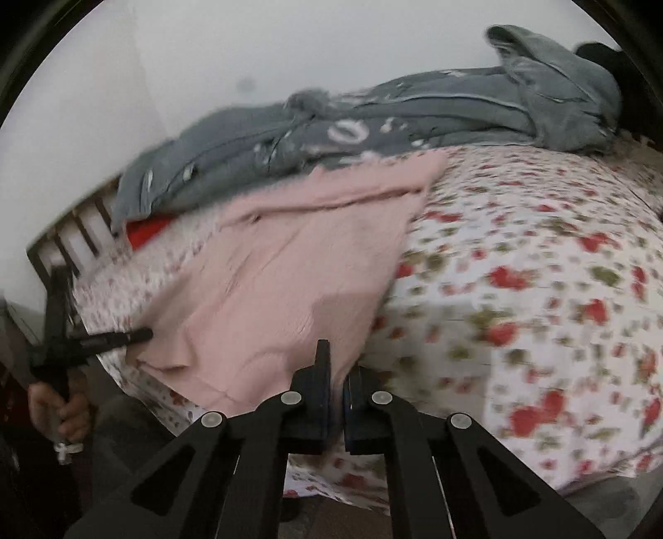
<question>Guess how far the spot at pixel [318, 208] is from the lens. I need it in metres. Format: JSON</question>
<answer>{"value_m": 0.337}</answer>
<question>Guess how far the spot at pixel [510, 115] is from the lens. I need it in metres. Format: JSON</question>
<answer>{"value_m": 0.375}</answer>
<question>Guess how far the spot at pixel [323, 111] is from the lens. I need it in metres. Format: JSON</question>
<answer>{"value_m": 0.558}</answer>
